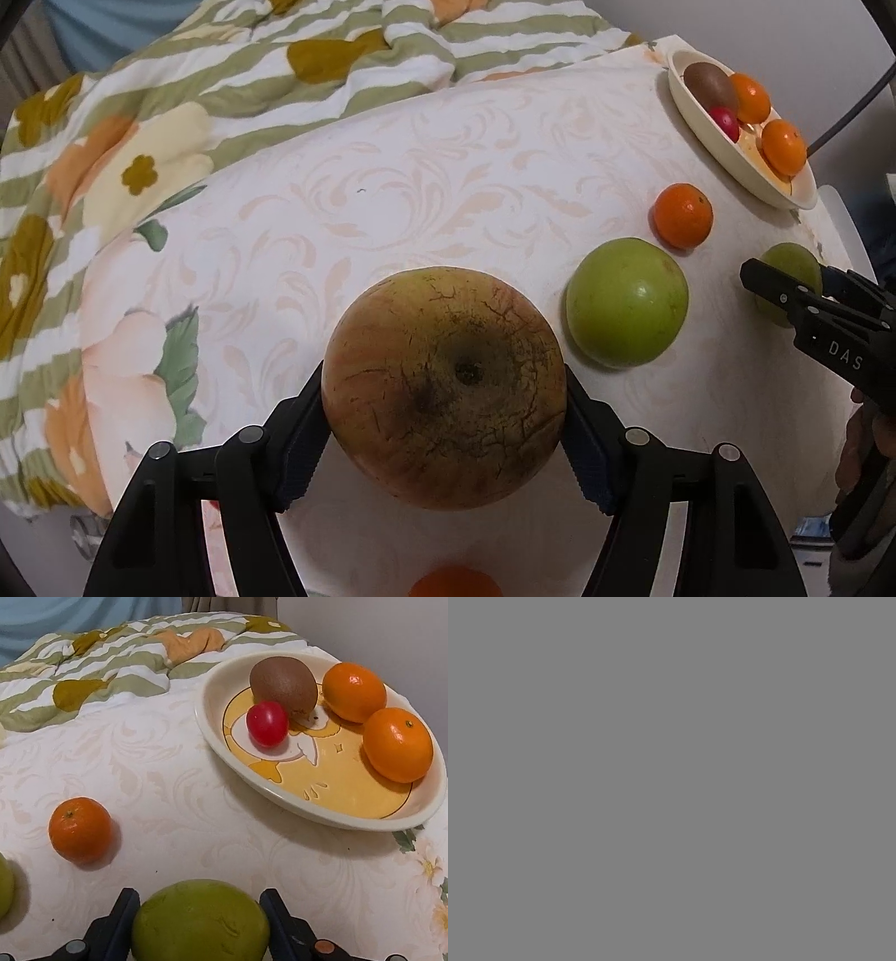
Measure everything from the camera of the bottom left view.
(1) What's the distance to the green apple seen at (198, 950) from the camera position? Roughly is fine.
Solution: approx. 7 cm
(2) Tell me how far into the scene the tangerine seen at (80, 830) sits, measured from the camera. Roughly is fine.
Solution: approx. 12 cm
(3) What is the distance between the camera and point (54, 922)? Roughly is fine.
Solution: approx. 11 cm
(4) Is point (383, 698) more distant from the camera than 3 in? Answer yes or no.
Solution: yes
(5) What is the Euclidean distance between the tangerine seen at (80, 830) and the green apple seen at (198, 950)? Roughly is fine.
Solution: approx. 9 cm
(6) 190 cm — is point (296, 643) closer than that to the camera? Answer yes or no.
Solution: yes
